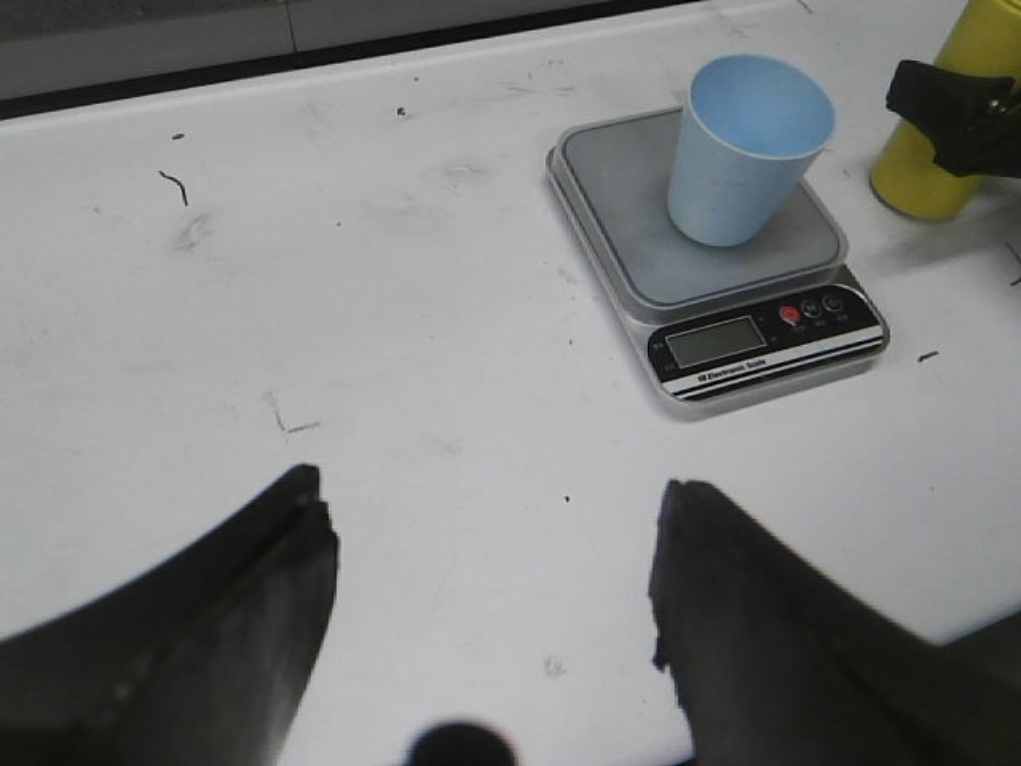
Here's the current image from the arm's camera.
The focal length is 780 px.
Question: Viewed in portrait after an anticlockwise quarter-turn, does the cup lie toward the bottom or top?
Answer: top

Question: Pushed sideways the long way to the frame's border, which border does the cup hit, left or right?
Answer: left

